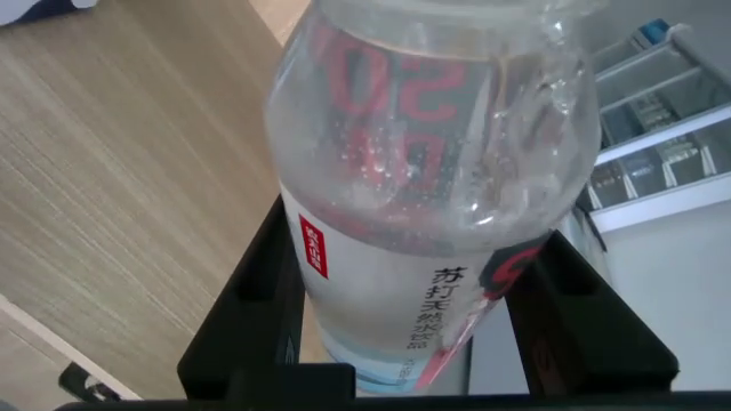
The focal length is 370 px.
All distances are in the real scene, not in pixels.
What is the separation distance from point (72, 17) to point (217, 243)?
277 millimetres

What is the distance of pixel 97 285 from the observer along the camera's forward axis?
319mm

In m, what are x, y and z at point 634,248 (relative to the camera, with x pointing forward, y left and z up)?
(2.428, -1.785, -0.292)

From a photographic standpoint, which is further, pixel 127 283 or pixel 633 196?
pixel 633 196

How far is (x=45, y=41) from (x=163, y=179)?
0.163 m

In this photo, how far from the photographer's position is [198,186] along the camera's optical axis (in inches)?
17.21

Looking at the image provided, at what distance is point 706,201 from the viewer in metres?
2.402

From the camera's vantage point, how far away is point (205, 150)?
0.463 m

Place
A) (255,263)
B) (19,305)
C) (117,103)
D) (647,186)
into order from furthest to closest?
(647,186) → (117,103) → (19,305) → (255,263)

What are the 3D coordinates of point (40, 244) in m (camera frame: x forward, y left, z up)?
(0.296, 0.259, -0.033)

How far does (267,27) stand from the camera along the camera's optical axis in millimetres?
590

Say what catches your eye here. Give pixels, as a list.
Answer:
- white cap (457, 7)

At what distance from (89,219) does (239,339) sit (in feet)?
1.111

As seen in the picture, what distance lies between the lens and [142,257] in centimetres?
35.7

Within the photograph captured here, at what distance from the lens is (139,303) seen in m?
0.343

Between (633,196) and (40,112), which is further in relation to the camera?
(633,196)

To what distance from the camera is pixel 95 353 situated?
303 millimetres

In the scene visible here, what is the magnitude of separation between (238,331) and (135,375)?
0.325 m
